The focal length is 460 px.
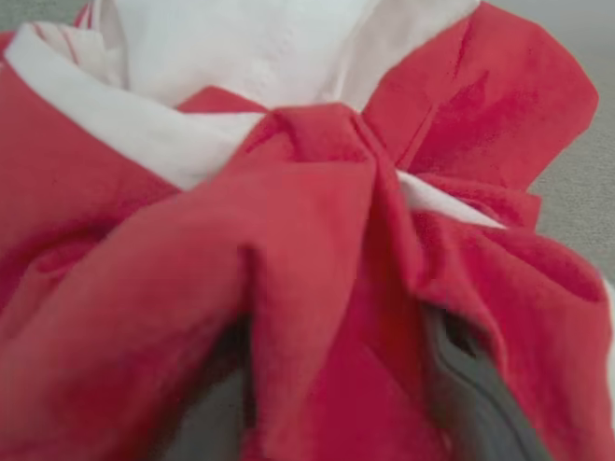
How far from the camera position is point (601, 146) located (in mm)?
225

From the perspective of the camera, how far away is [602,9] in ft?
1.66

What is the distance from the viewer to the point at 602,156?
22.1 cm

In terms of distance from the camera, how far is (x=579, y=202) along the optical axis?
0.659 feet
